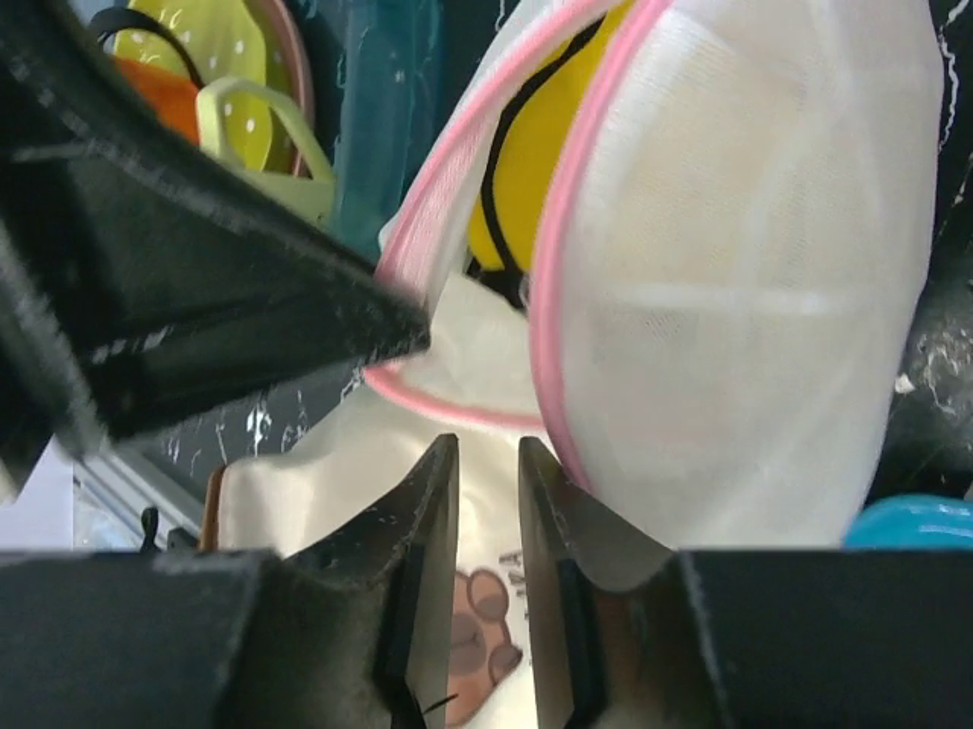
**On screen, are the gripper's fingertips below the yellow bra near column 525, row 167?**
Yes

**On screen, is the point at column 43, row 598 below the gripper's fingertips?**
Yes

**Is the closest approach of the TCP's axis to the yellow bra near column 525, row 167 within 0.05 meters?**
Yes

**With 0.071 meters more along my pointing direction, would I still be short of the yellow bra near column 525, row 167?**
Yes

